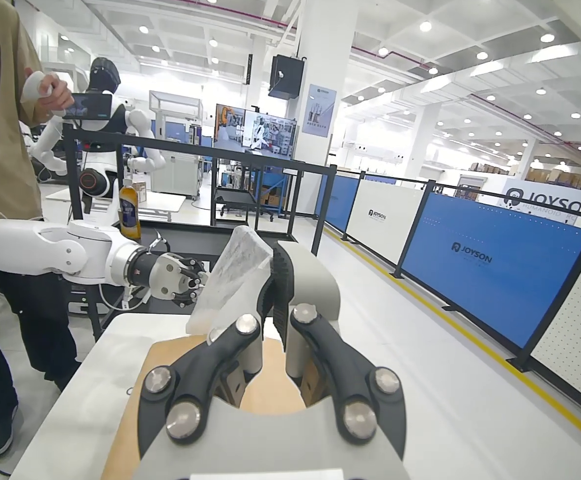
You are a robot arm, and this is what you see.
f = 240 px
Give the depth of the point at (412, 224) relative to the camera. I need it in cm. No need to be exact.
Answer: 273 cm
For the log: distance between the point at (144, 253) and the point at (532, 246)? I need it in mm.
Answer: 2382 mm
